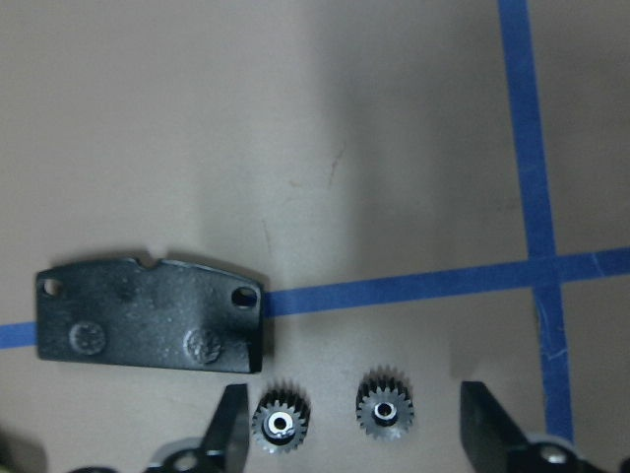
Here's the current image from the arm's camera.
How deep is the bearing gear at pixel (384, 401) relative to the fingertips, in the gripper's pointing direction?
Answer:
The bearing gear at pixel (384, 401) is 15 mm ahead.
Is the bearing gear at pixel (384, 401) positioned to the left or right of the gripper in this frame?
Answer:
Should be right.
